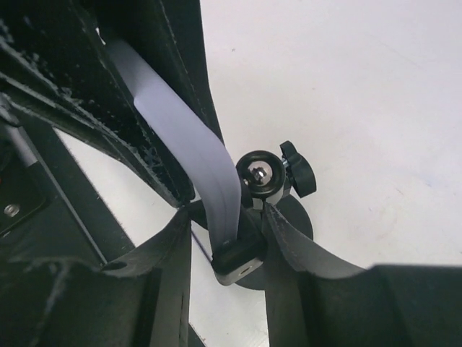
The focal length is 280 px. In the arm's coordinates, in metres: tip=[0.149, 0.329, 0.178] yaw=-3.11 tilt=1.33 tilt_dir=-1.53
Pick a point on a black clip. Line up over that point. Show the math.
Black clip: at (238, 264)
Where the gripper would land: (229, 210)
Gap right in the picture ≈ 0.005 m
Gap up in the picture ≈ -0.030 m
Picture right, in the arm's axes = (cos(yaw), sin(yaw)) = (cos(-3.11), sin(-3.11)) = (-1.000, -0.032)
Picture up, in the arm's axes = (-sin(yaw), cos(yaw)) = (0.032, -1.000)
Move = gap right × picture right + gap up × picture up = 0.005 × (-1.000, -0.032) + (-0.030) × (0.032, -1.000) = (-0.006, 0.030) m
New position = tip + move = (0.149, 0.329) + (-0.006, 0.030) = (0.143, 0.359) m
Distance to move = √((-0.006)² + 0.030²) = 0.031 m
Lined up already (within 0.02 m)? 0.031 ≥ 0.02, so no
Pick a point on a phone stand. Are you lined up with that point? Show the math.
Phone stand: at (261, 176)
Where the gripper would land: (229, 210)
Gap right in the picture ≈ 0.018 m
Gap up in the picture ≈ 0.023 m
Picture right, in the arm's axes = (cos(yaw), sin(yaw)) = (cos(-3.11), sin(-3.11)) = (-1.000, -0.032)
Picture up, in the arm's axes = (-sin(yaw), cos(yaw)) = (0.032, -1.000)
Move = gap right × picture right + gap up × picture up = 0.018 × (-1.000, -0.032) + 0.023 × (0.032, -1.000) = (-0.017, -0.024) m
New position = tip + move = (0.149, 0.329) + (-0.017, -0.024) = (0.132, 0.305) m
Distance to move = √((-0.017)² + (-0.024)²) = 0.029 m
Lined up (within 0.02 m)? 0.029 ≥ 0.02, so no
